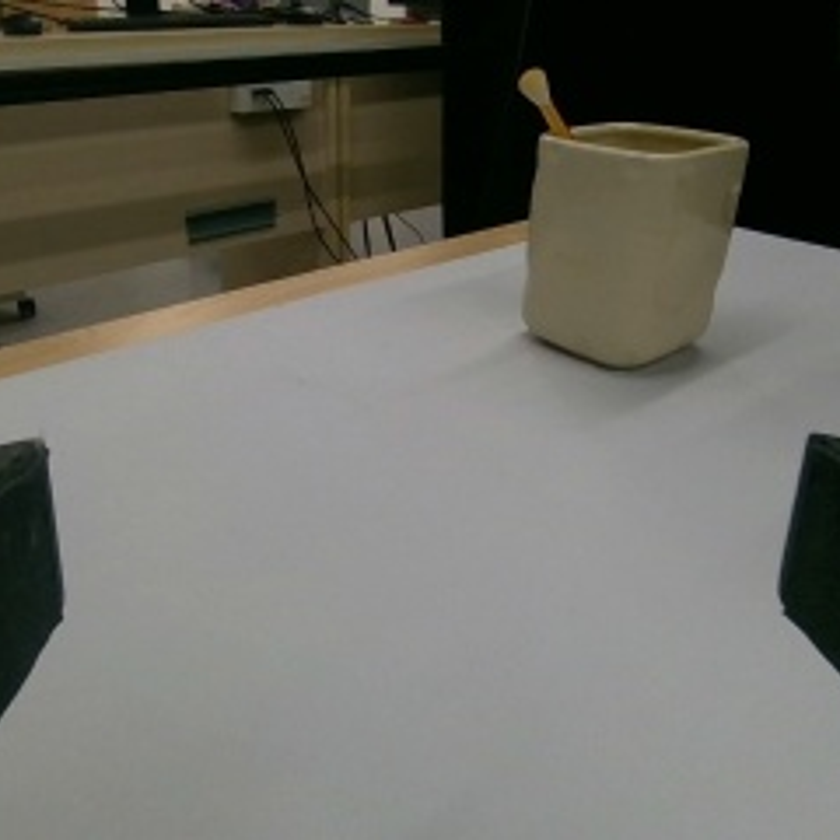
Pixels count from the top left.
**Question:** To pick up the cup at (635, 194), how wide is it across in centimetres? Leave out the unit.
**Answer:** 9.7

